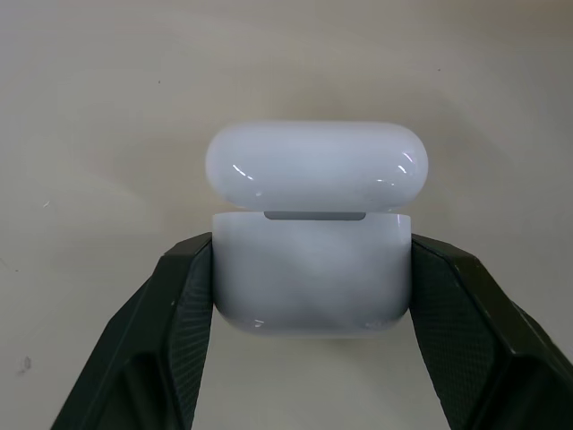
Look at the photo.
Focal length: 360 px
* **distance from the white case near (310, 270) to the spot at pixel (443, 382):** 3.6 cm.
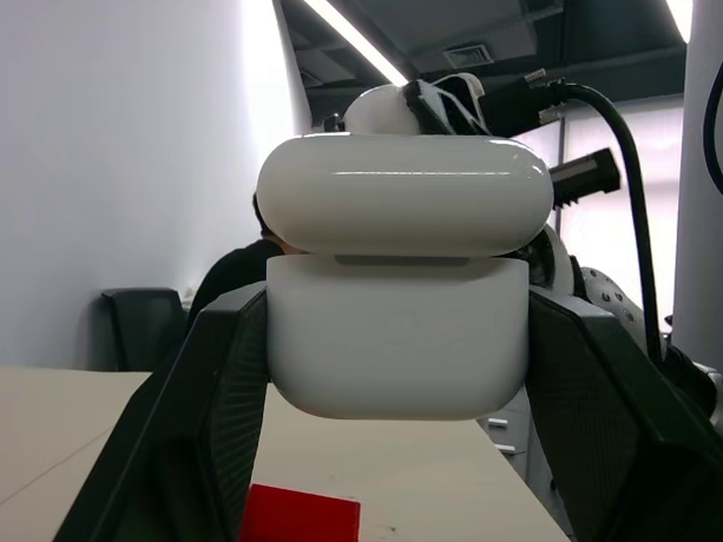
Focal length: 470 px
* **distance from the spot at pixel (256, 334) to the case near (398, 291):** 2.6 cm.
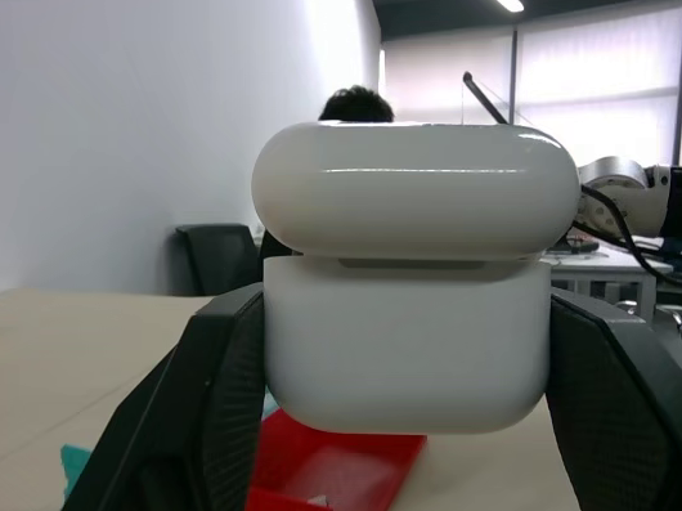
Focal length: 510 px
* **distance from the case near (409, 308) to the spot at pixel (270, 294):** 2.5 cm.
